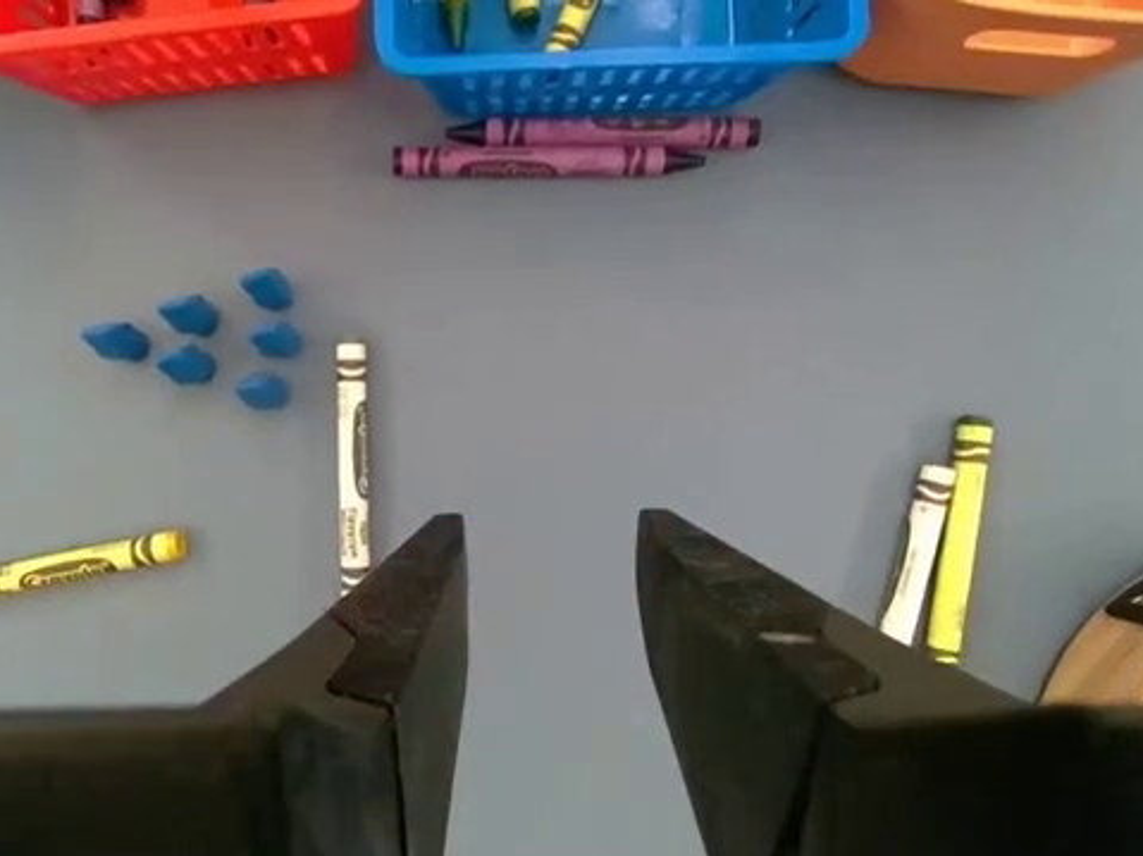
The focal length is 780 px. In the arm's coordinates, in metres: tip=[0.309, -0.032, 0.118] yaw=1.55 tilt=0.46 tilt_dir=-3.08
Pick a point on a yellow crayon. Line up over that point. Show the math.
Yellow crayon: pixel (51, 571)
Where the gripper would land: (530, 532)
Gap right in the image ≈ -0.140 m
Gap up in the image ≈ -0.011 m
Image right, in the arm's axes = (cos(yaw), sin(yaw)) = (cos(1.55), sin(1.55)) = (0.021, 1.000)
Image up, in the arm's axes = (-sin(yaw), cos(yaw)) = (-1.000, 0.021)
Move = gap right × image right + gap up × image up = -0.140 × (0.021, 1.000) + (-0.011) × (-1.000, 0.021) = (0.008, -0.140) m
Goal = tip + move = (0.309, -0.032) + (0.008, -0.140) = (0.317, -0.172) m
Length of the move = √(0.008² + (-0.140)²) = 0.140 m
Lined up to begin with (within 0.02 m)? 0.140 ≥ 0.02, so no
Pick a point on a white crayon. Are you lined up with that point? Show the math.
White crayon: pixel (936, 475)
Where the gripper would land: (530, 532)
Gap right in the image ≈ 0.115 m
Gap up in the image ≈ 0.016 m
Image right, in the arm's axes = (cos(yaw), sin(yaw)) = (cos(1.55), sin(1.55)) = (0.021, 1.000)
Image up, in the arm's axes = (-sin(yaw), cos(yaw)) = (-1.000, 0.021)
Move = gap right × image right + gap up × image up = 0.115 × (0.021, 1.000) + 0.016 × (-1.000, 0.021) = (-0.014, 0.115) m
Goal = tip + move = (0.309, -0.032) + (-0.014, 0.115) = (0.295, 0.083) m
Length of the move = √((-0.014)² + 0.115²) = 0.116 m
Lined up (within 0.02 m)? 0.116 ≥ 0.02, so no
